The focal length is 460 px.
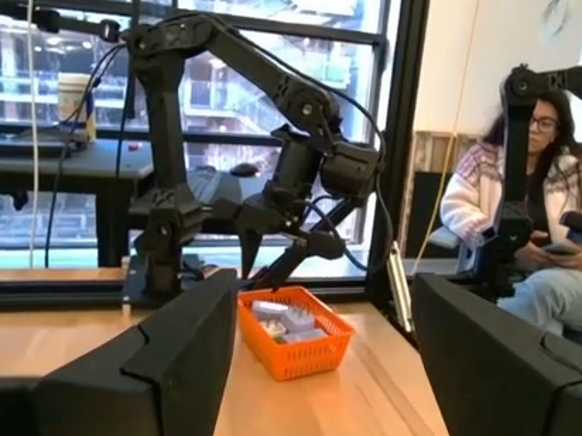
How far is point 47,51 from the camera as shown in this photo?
9.102 ft

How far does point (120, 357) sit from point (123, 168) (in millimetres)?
1083

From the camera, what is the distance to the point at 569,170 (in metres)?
1.457

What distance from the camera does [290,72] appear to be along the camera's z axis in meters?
0.591

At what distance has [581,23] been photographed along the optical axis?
9.932 feet

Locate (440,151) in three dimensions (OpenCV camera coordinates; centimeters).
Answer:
(107.9, -48.2, 333.0)

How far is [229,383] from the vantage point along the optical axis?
541mm

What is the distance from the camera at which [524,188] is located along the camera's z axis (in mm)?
843

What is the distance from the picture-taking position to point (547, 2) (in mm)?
2965

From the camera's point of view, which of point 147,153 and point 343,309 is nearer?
point 343,309

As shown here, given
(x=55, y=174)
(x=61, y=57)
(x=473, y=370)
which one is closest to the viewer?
(x=473, y=370)

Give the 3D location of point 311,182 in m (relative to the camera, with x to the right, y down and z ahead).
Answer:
(0.027, -0.047, 0.606)

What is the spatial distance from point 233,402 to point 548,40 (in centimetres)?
338.0

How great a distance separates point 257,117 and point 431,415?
2986 mm

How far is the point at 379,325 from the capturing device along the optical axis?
2.387 ft

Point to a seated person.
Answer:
[538, 220]

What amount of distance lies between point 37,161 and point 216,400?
109.1 centimetres

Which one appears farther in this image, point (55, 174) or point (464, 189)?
point (464, 189)
